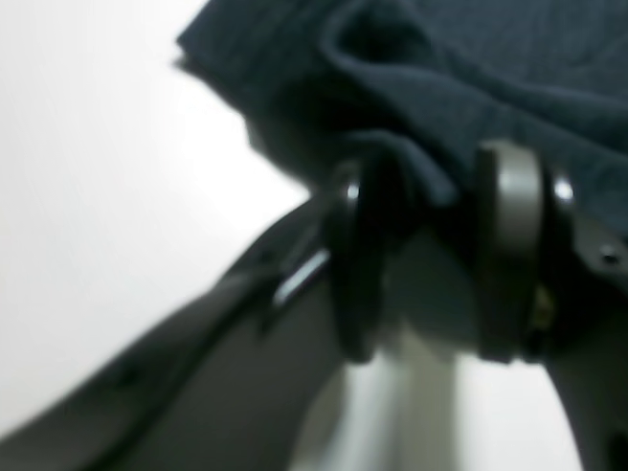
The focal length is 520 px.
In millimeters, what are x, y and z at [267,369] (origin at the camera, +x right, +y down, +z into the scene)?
(-6, 20, 81)

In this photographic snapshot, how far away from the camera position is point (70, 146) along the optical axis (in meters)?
0.137

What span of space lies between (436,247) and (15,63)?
0.110 meters

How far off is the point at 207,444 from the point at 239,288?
2.2cm

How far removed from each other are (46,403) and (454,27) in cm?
14.3

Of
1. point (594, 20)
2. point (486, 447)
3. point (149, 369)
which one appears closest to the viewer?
point (149, 369)

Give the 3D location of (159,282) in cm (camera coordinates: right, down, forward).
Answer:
(-3.3, 1.0, 12.9)

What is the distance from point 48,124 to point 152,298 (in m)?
0.049

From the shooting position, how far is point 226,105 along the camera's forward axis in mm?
144

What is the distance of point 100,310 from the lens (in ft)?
0.414

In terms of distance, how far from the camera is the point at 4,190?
0.133m

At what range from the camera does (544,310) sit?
0.295 ft

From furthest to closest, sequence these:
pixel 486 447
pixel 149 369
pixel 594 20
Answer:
1. pixel 594 20
2. pixel 486 447
3. pixel 149 369

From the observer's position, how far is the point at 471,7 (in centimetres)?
16.2

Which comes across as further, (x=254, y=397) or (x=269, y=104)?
(x=269, y=104)

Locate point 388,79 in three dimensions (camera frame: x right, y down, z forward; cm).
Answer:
(1.8, -3.9, 12.8)

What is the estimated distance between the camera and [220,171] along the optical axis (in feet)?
0.453

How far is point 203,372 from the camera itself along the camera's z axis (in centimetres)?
6.8

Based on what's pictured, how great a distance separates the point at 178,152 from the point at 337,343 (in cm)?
6.6

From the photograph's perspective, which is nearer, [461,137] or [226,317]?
[226,317]

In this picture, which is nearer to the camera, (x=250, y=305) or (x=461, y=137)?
(x=250, y=305)

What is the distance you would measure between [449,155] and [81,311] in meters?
0.088

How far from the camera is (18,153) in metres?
0.136
